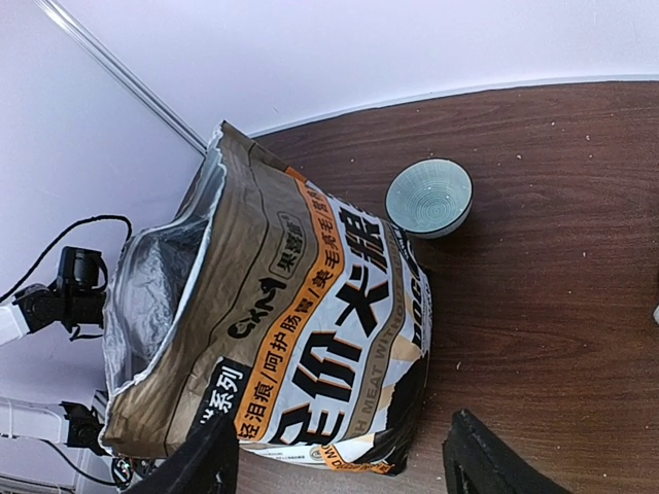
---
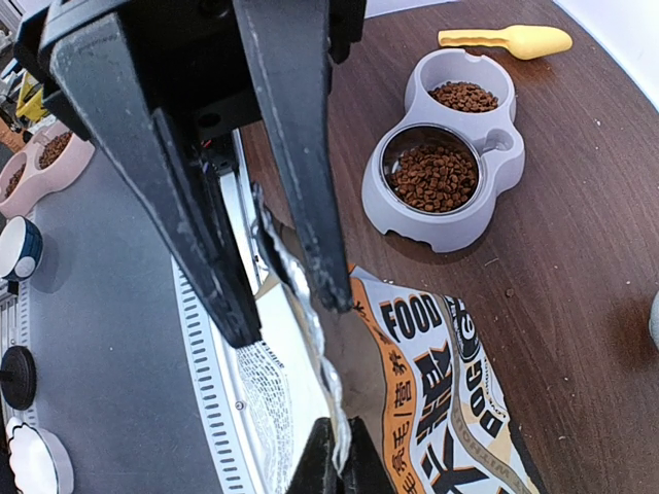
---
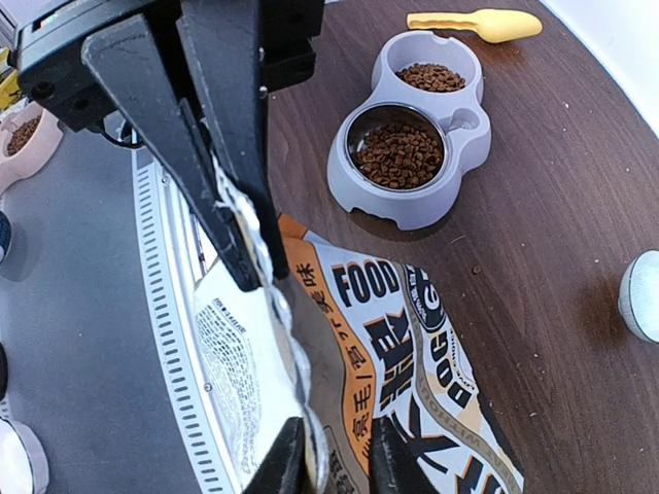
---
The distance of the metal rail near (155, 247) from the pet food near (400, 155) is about 314 mm.
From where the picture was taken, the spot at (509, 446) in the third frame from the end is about 283 mm away.
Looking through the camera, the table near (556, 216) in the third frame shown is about 382 mm away.
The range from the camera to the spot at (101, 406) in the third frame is 340 mm.
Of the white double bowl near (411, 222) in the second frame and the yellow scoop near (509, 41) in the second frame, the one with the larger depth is the yellow scoop.
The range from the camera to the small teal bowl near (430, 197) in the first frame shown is 445 mm.
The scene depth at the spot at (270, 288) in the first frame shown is 168 mm.
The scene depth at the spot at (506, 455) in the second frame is 167 mm.
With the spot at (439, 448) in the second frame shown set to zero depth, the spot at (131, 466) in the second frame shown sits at 191 mm.
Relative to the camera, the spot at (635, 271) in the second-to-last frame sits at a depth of 330 mm.
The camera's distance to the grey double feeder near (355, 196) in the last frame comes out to 371 mm.
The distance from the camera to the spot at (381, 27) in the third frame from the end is 510 mm.
